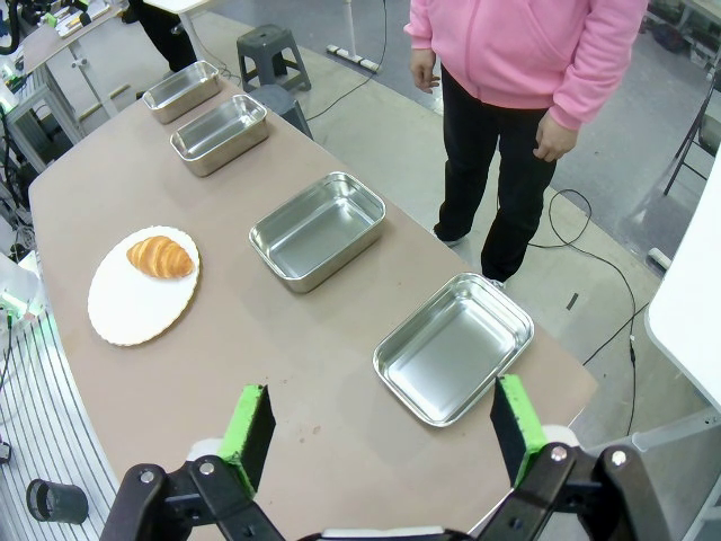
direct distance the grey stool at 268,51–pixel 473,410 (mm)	2144
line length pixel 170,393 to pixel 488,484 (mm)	441
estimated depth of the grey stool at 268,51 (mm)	1953
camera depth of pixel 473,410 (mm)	477
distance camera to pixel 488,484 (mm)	429
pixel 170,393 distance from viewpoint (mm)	520
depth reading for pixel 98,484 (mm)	583
